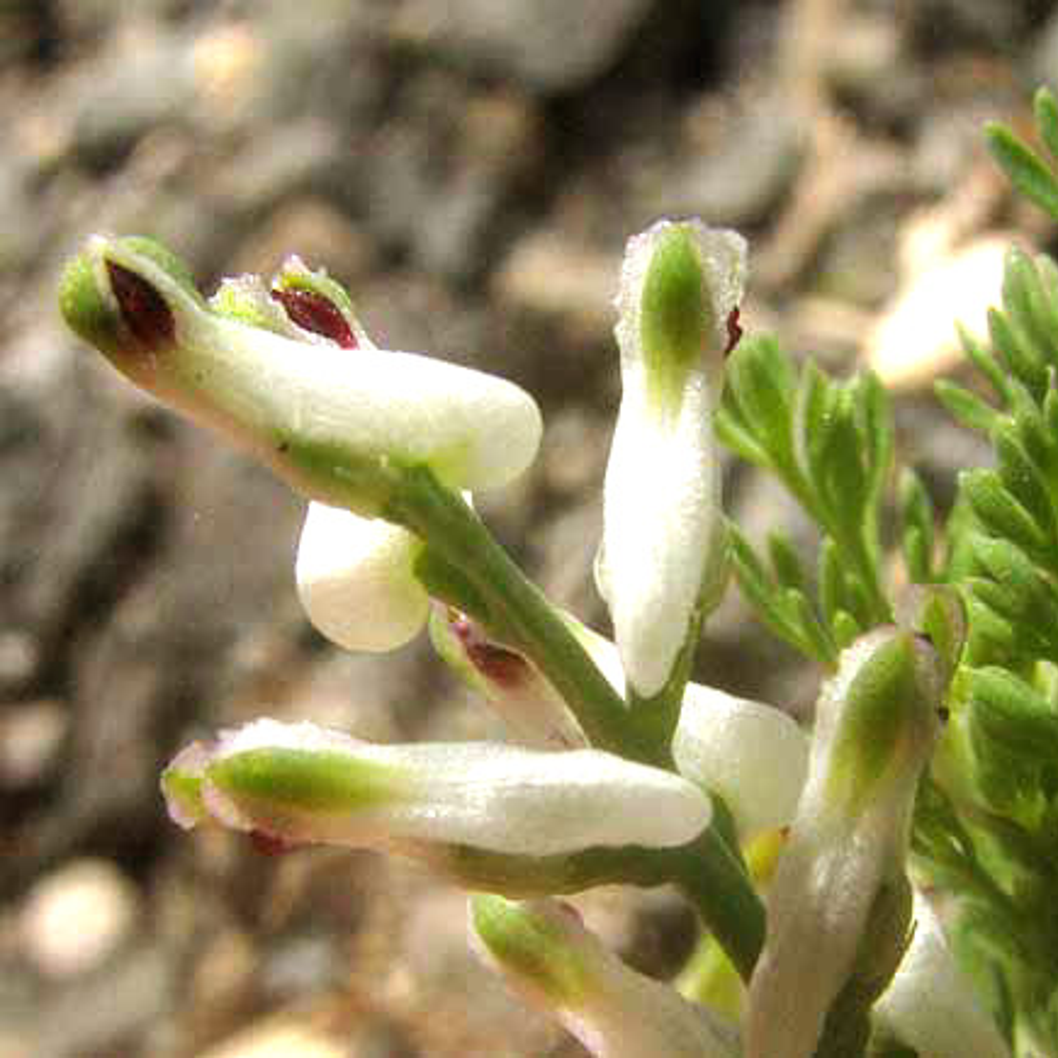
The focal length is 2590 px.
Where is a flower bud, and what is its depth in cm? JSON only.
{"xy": [429, 794], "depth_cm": 5.3}
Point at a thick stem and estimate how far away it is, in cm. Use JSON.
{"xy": [582, 696], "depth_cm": 5.6}
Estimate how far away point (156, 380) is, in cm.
5.4
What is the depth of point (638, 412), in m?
0.06
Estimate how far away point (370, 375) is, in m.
0.06
